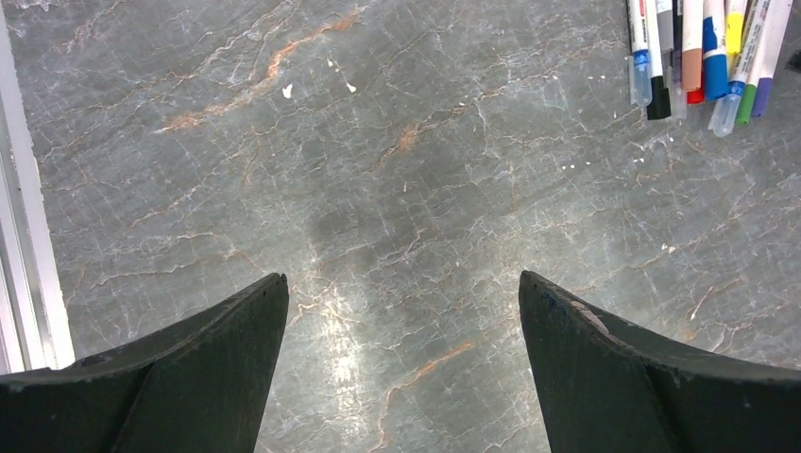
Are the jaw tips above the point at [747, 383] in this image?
yes
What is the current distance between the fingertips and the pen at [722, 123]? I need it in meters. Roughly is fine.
roughly 0.32m
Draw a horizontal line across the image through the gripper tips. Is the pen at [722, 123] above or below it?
above
